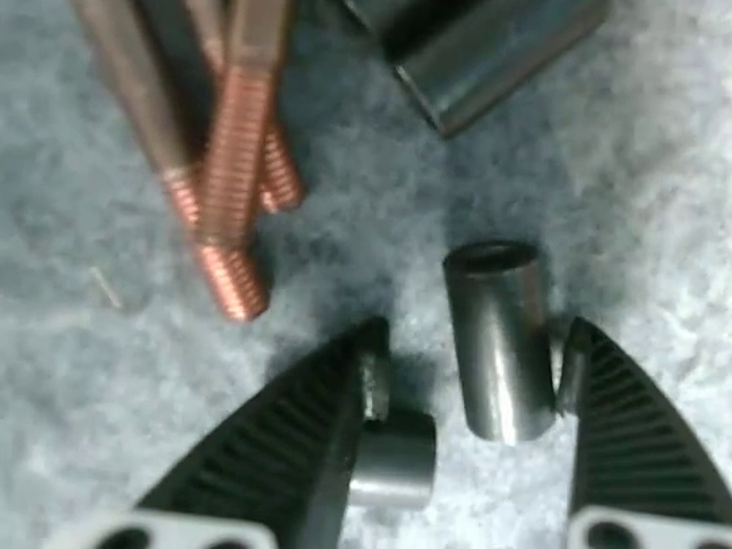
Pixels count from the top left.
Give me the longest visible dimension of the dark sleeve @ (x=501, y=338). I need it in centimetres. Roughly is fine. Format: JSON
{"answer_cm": 4}
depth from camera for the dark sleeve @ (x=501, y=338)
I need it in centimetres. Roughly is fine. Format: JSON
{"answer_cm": 11}
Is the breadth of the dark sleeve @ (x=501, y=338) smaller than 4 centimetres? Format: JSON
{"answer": true}
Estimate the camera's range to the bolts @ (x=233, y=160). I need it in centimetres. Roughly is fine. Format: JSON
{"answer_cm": 9}
